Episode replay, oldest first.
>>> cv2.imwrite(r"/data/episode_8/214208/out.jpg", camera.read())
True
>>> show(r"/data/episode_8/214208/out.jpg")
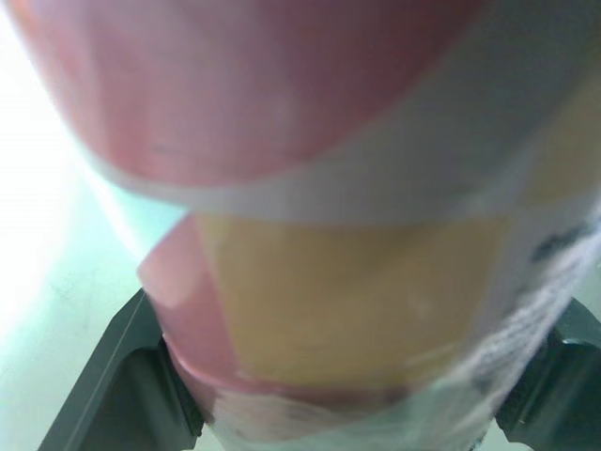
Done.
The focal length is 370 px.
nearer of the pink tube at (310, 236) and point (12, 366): the pink tube at (310, 236)
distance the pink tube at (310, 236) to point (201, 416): 4.7 cm
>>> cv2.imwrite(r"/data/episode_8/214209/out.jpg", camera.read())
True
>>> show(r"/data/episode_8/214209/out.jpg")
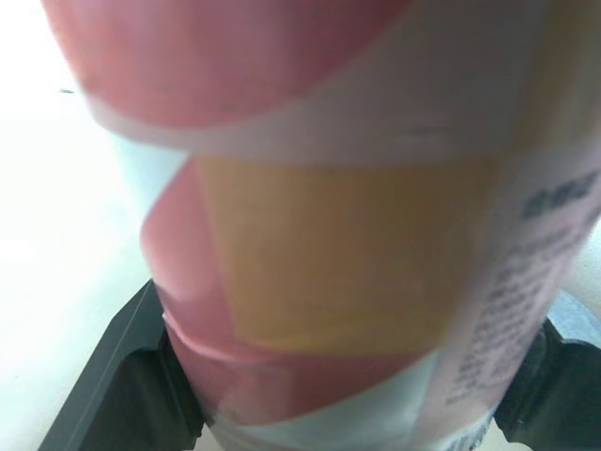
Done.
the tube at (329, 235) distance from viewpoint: 4.7 cm
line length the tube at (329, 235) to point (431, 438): 4.3 cm
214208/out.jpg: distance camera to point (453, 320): 5.5 cm
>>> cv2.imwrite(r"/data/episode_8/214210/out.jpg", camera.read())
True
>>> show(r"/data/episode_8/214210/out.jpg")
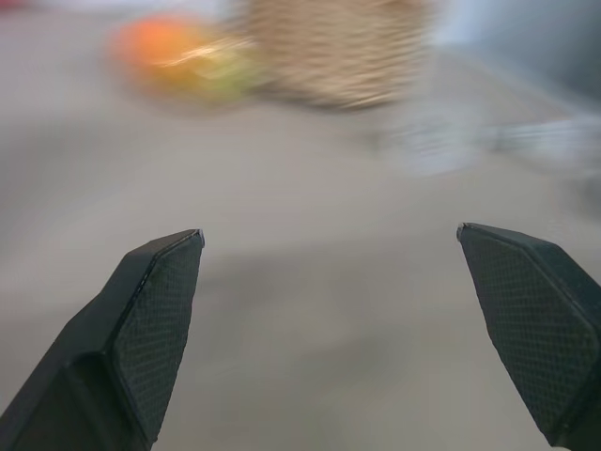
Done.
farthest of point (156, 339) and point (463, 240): point (463, 240)
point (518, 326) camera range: 7.6 cm
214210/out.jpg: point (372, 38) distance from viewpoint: 31.9 cm
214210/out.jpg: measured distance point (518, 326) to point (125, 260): 8.2 cm
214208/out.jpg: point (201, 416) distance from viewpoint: 7.0 cm
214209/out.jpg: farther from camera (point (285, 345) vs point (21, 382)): point (21, 382)
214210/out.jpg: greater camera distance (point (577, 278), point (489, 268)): point (489, 268)
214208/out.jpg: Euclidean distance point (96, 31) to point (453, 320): 6.2 cm
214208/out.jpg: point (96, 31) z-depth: 4.4 cm
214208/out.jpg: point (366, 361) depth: 5.7 cm
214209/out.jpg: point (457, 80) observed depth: 3.9 cm
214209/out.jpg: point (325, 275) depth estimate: 5.0 cm
